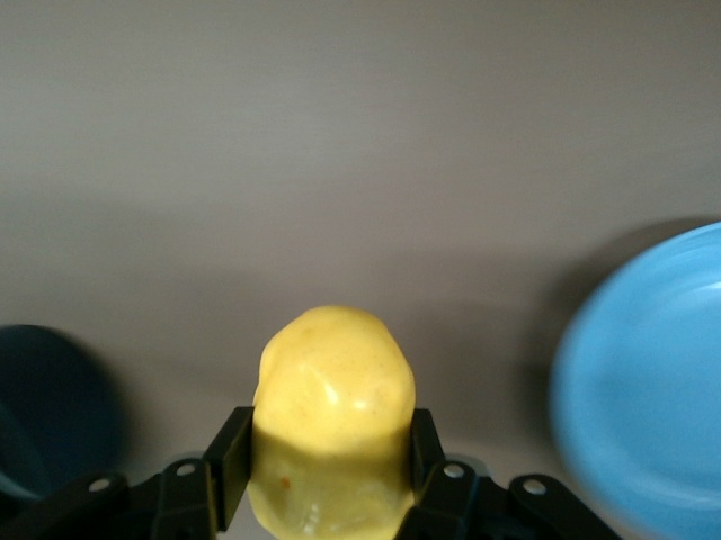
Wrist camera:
Of the potato at column 334, row 417 and the spot at column 495, row 261, the shallower in depth is the potato at column 334, row 417.
Of the spot at column 181, row 189 and the spot at column 224, row 444, the shallower in depth is the spot at column 224, row 444.
Of the spot at column 123, row 52 and the spot at column 623, row 74, the shallower in depth is the spot at column 623, row 74.
Of the spot at column 133, row 370 and the spot at column 414, row 17, the shallower in depth is the spot at column 414, row 17.
